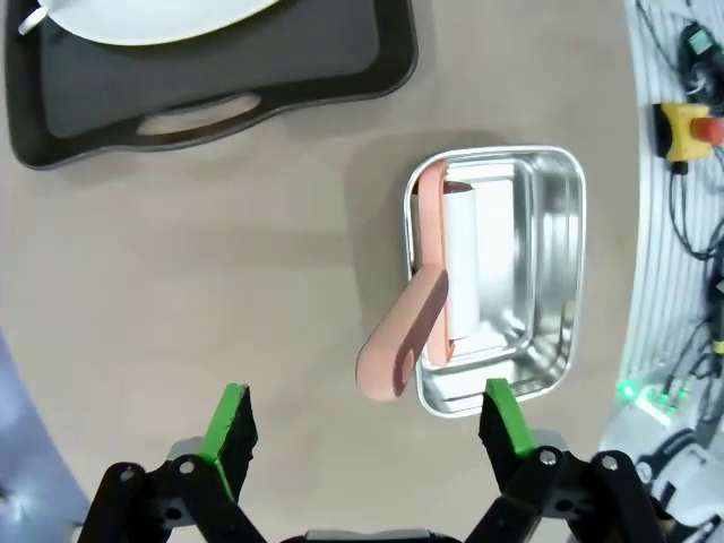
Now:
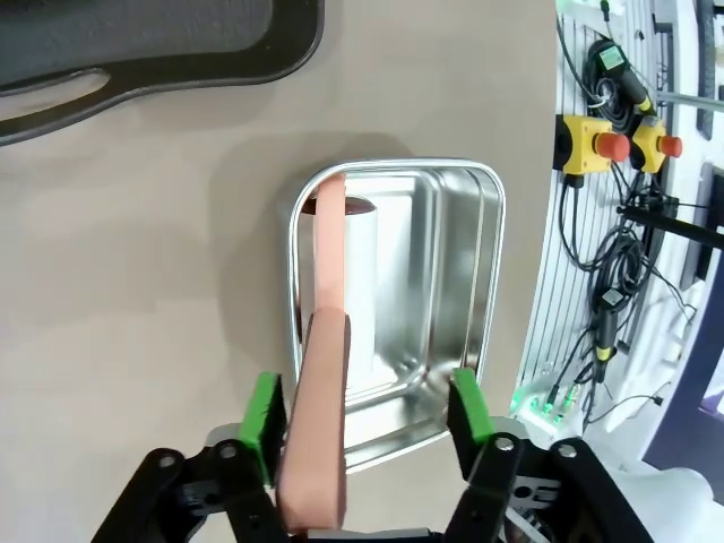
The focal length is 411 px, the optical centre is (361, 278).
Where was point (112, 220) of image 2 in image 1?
[269, 204]
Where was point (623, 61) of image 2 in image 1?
[712, 44]
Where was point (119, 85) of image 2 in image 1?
[268, 104]
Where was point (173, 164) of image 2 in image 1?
[315, 161]
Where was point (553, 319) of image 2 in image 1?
[669, 308]
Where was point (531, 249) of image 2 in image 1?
[627, 229]
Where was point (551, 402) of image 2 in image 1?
[666, 392]
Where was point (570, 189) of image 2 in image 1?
[678, 177]
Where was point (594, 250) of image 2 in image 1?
[707, 238]
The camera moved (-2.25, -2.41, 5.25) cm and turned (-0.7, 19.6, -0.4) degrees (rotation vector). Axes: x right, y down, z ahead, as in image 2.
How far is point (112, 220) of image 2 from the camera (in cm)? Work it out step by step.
Match in image 1: (269, 204)
Lens distortion: too large to triangulate
Depth ≈ 18.2 cm
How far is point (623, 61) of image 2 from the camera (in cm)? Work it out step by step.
Match in image 1: (712, 44)
Lens distortion: too large to triangulate
Depth ≈ 45.0 cm
